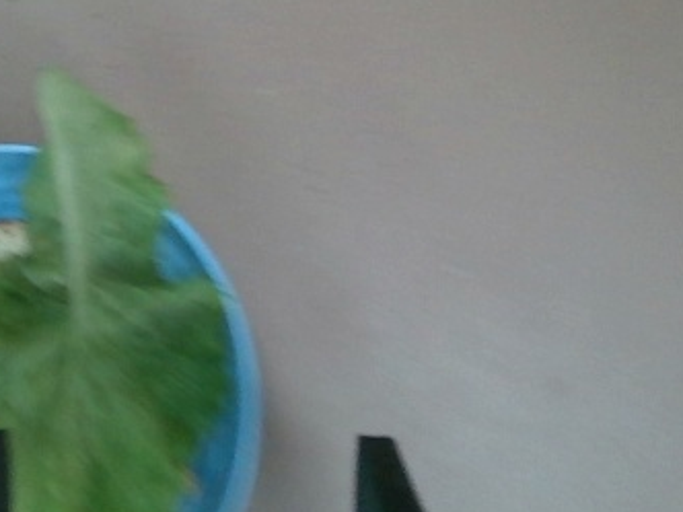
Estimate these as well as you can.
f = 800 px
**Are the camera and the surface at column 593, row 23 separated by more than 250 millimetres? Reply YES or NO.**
YES

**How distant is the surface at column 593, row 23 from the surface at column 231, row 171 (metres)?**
0.164 metres

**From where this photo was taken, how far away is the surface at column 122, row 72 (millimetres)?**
324 millimetres

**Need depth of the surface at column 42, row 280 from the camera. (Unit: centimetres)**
28.6 centimetres

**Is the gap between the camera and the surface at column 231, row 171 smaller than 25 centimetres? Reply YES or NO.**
NO

